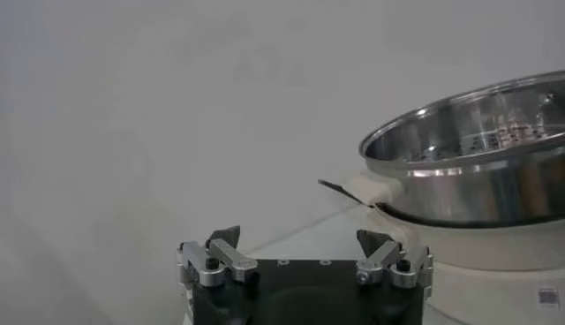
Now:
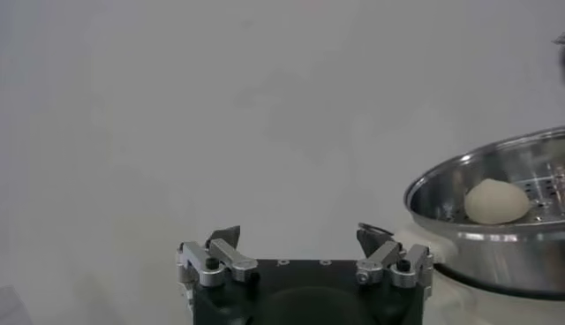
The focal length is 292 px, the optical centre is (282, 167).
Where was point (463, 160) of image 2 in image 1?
[419, 114]
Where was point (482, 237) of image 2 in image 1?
[427, 173]
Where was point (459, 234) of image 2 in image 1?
[408, 173]
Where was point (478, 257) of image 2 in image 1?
[422, 194]
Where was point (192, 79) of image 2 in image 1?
[145, 24]
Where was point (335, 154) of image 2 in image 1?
[297, 111]
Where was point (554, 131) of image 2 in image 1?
[502, 85]
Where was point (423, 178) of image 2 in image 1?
[380, 130]
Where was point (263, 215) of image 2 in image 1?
[223, 173]
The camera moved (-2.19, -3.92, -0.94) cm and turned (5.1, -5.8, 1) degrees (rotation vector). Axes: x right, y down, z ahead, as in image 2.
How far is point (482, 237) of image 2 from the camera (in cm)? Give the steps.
Match in image 1: (427, 173)
Lens distortion: small
Without the rotation = (427, 173) rotated by (-5.1, 5.8, -1) degrees = (467, 197)
Parallax in y = 197 − 237 = -40 px
Pixels from centre = 197 − 167 = 30 px
Depth = (focal length × move down − pixels from centre × move ahead) ÷ parallax = (292 × (-3.92) − 30 × (-0.94)) ÷ (-40) = (-1144.64 − (-28.2)) ÷ (-40) = -1116.44 ÷ (-40) = 27.9 cm
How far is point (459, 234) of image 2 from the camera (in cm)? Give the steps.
Match in image 1: (408, 173)
Lens distortion: small
Without the rotation = (408, 173) rotated by (-5.1, 5.8, -1) degrees = (446, 198)
Parallax in y = 198 − 234 = -36 px
Pixels from centre = 198 − 167 = 31 px
Depth = (focal length × move down − pixels from centre × move ahead) ÷ parallax = (292 × (-3.92) − 31 × (-0.94)) ÷ (-36) = (-1144.64 − (-29.14)) ÷ (-36) = -1115.5 ÷ (-36) = 31.0 cm
